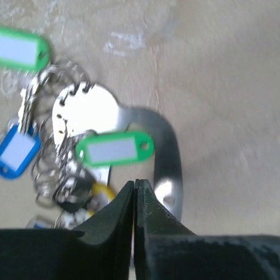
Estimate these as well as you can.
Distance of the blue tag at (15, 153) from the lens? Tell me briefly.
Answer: I'd estimate 169 mm.
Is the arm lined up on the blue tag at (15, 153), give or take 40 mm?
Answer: No
